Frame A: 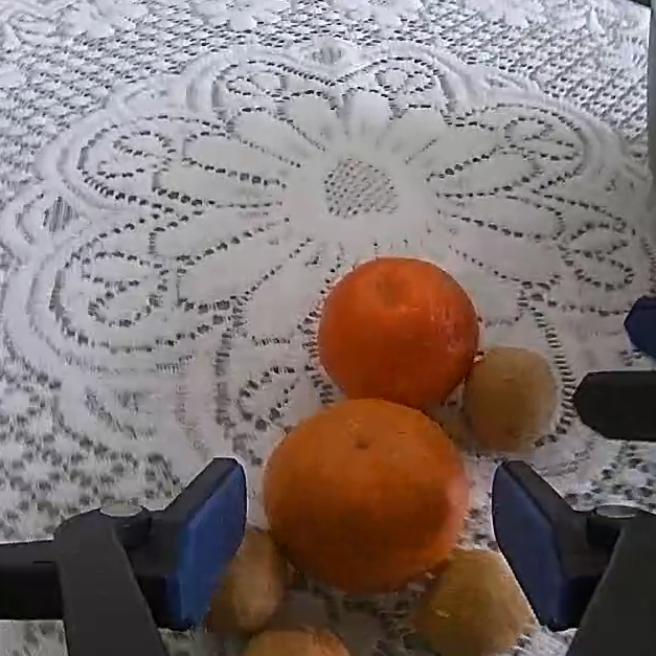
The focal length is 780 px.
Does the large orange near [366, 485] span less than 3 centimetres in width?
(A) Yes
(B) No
B
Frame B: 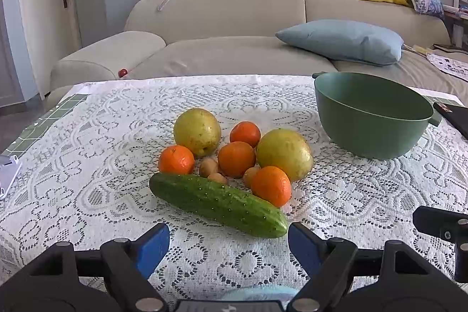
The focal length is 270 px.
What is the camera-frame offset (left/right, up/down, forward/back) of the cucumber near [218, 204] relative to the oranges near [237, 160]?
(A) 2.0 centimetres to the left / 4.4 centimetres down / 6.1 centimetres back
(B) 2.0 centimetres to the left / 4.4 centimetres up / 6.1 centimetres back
A
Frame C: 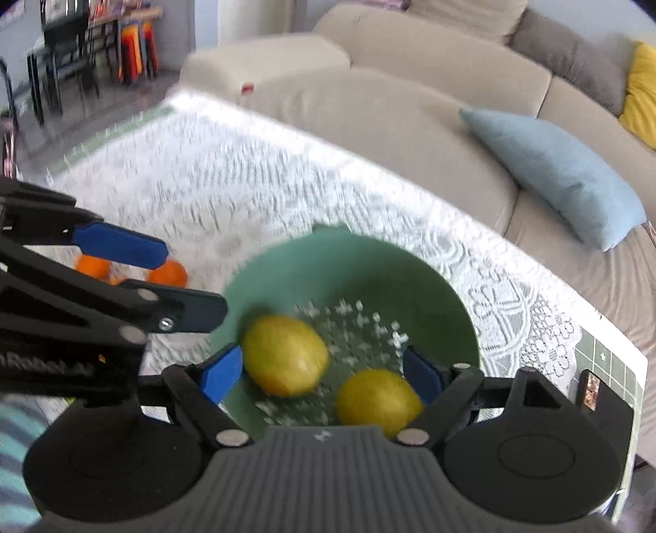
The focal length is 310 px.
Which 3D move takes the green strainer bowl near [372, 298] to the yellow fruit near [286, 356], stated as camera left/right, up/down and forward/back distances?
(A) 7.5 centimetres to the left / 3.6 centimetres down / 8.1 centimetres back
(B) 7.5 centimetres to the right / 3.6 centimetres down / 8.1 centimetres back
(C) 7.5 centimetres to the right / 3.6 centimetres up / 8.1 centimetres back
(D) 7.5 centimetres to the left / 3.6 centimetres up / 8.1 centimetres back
A
